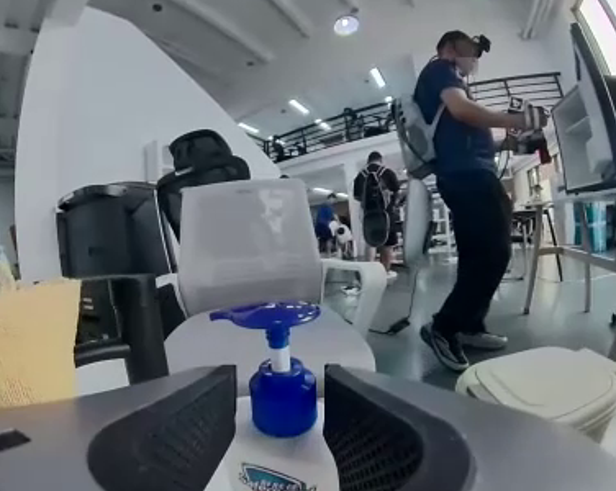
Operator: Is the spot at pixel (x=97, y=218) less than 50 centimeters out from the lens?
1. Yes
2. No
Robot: 2
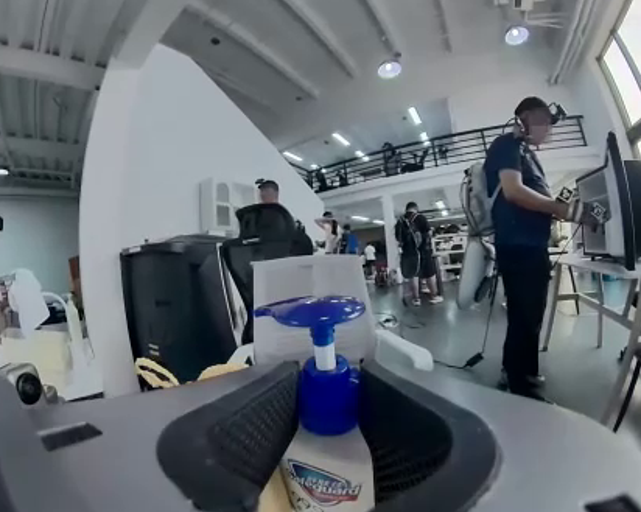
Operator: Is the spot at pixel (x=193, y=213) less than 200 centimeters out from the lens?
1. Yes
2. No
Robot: 2
